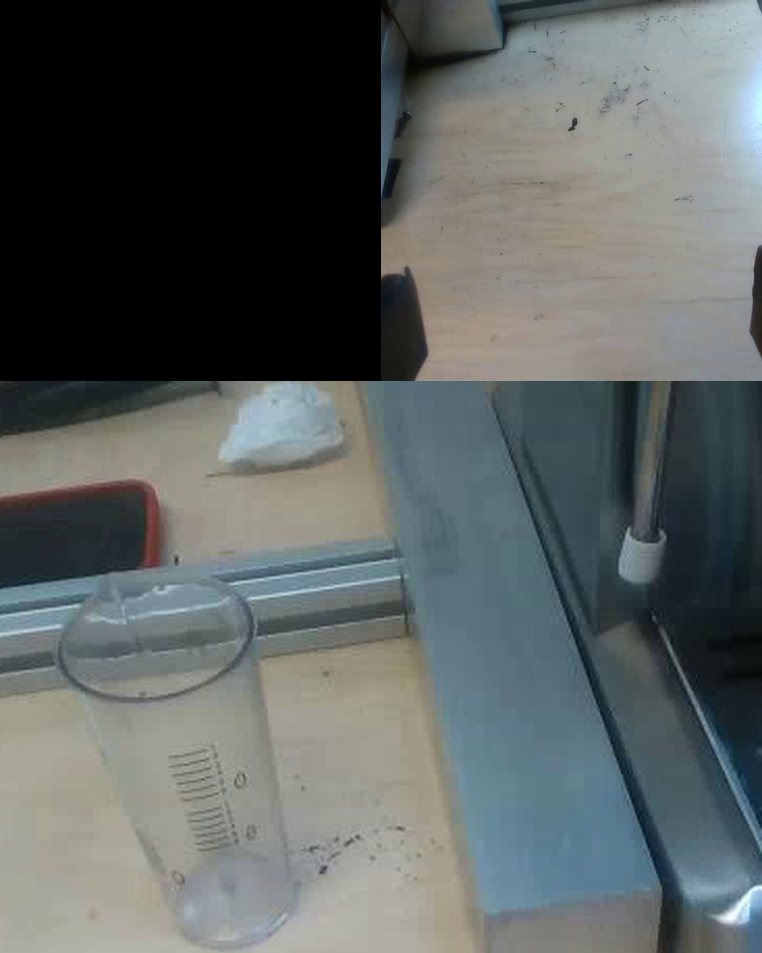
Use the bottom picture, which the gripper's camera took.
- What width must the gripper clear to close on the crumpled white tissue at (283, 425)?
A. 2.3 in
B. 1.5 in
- B. 1.5 in
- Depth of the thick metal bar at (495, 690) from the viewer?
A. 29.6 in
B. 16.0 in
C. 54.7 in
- B. 16.0 in
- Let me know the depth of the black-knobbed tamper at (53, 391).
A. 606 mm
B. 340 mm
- A. 606 mm
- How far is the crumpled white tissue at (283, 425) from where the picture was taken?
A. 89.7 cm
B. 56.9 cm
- B. 56.9 cm
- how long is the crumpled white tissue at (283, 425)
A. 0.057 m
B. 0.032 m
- A. 0.057 m
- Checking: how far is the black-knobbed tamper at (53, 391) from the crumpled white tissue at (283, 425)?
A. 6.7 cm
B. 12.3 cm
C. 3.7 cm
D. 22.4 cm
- B. 12.3 cm
